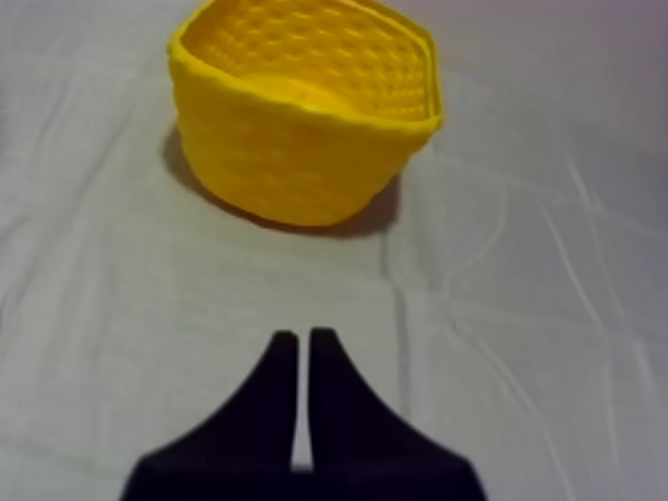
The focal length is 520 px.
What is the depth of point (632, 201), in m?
0.556
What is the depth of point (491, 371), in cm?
33.0
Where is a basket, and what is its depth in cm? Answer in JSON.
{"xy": [308, 108], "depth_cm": 27.2}
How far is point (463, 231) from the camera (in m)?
0.414
